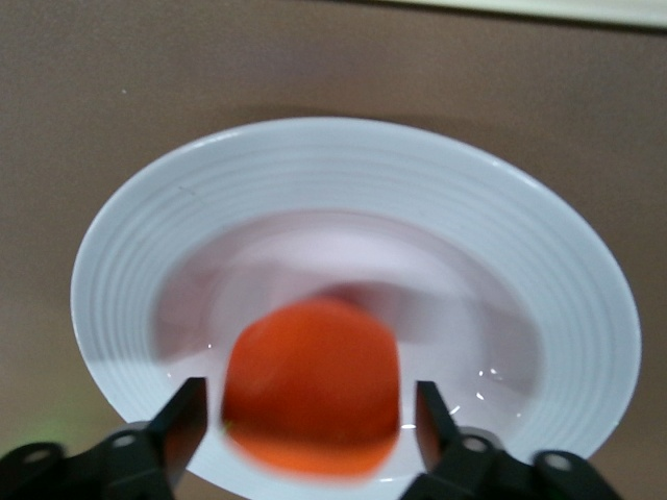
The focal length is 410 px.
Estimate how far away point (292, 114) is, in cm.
13.8
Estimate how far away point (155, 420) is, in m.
0.121
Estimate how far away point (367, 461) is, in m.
0.137
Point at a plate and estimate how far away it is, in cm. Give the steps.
Location: (503, 297)
Edge pixels: (72, 308), (635, 308)
Size in pixels = 635 - 72 = 563 px
Physical size: about 19.7 cm
Distance from the camera = focal length * physical size / size in pixels = 410 * 19.7 / 563 = 14.3 cm
